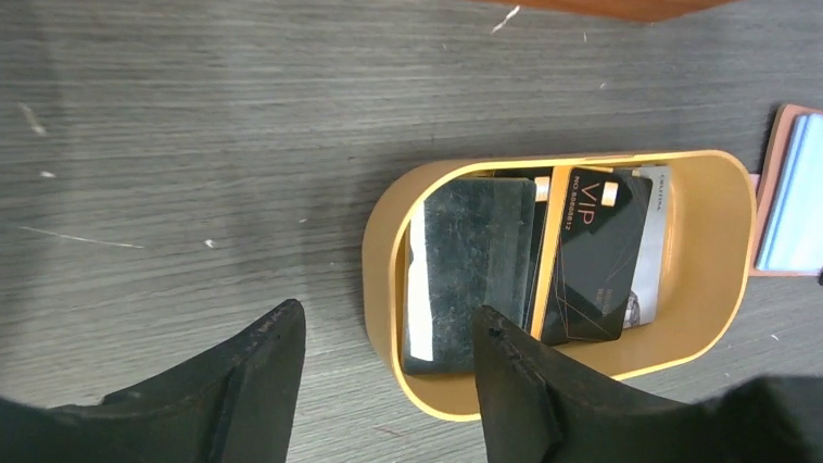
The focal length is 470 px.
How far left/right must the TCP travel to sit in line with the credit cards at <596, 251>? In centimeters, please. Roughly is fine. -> 10 right
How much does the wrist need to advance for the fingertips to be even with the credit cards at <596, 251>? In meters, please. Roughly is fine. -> 0.07
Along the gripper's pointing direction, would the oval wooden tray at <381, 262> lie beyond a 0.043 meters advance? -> no
